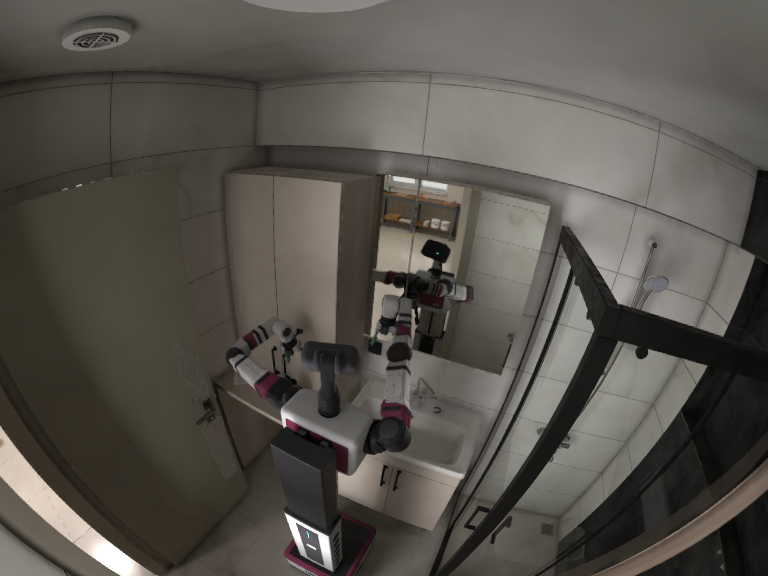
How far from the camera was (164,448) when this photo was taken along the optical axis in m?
1.114

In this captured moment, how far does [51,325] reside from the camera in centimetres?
61.0

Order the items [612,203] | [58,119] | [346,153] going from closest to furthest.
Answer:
[58,119] < [612,203] < [346,153]

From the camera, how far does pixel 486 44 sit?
632 millimetres

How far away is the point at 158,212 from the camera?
93.1 centimetres

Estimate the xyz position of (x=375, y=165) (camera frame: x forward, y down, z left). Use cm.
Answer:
(137.4, -54.5, 3.8)

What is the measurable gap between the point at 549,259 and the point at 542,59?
2.635 feet

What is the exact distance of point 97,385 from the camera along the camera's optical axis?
79.1cm

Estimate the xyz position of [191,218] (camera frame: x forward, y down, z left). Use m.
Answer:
(1.242, -0.308, 0.853)

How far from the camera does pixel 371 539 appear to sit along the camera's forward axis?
142.8cm

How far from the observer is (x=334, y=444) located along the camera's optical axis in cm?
86.7

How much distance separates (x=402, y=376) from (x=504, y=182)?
83.7 cm

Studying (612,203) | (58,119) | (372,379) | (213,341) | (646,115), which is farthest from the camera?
(372,379)

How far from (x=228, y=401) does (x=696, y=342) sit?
209.2 centimetres

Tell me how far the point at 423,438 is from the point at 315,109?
5.577 ft

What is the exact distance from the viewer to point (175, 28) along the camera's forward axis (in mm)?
485

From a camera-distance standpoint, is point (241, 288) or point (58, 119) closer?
point (58, 119)

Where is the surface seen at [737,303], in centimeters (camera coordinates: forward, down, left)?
(71.4, 6.0, -136.8)

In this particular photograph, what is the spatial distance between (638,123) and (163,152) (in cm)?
179.0

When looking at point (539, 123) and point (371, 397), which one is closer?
point (539, 123)

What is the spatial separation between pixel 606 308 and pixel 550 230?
784mm

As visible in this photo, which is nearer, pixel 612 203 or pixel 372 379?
pixel 612 203

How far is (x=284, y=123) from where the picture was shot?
1.358 metres
